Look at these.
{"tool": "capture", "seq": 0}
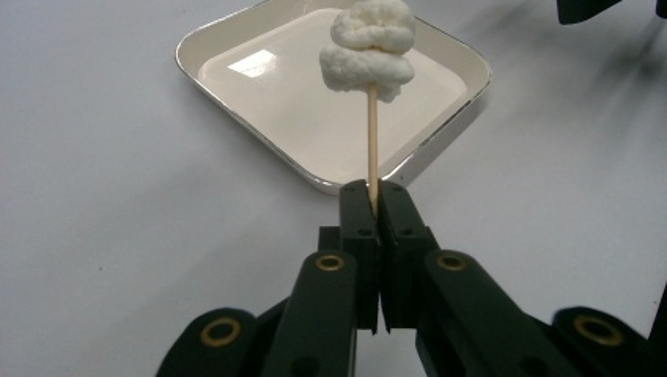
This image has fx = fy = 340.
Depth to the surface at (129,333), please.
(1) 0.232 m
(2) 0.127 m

2

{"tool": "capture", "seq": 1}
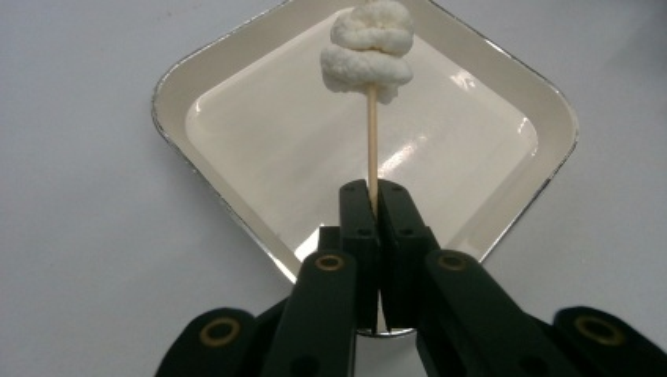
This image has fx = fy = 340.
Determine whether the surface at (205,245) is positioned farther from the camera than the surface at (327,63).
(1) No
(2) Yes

2

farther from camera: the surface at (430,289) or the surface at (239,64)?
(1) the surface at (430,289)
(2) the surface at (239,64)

2

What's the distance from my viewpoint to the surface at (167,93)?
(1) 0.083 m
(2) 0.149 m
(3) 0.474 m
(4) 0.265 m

2

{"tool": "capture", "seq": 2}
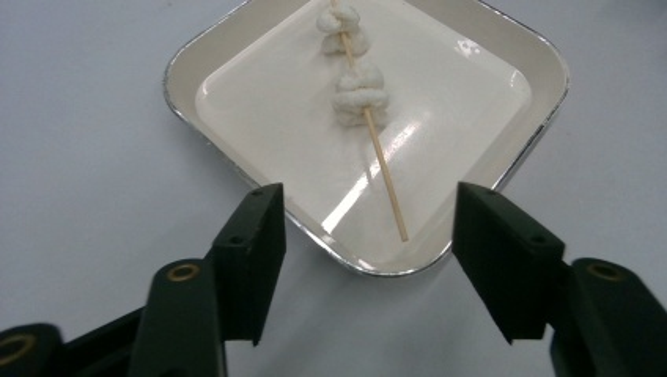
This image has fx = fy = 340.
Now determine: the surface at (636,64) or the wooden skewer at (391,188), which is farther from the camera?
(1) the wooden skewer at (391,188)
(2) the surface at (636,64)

2

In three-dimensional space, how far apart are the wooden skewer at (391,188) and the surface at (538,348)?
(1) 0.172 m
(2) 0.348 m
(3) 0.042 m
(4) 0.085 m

4

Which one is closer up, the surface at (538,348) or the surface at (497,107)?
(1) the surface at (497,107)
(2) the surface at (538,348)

2

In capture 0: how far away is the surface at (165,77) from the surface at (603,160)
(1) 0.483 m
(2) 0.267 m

2

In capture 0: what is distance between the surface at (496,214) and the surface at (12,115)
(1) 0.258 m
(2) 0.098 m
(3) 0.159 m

1

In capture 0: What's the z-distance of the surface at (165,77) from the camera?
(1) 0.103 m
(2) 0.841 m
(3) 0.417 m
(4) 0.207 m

4

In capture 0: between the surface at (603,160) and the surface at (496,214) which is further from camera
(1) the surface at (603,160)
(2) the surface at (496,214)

1

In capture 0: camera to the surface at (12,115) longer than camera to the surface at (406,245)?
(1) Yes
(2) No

1

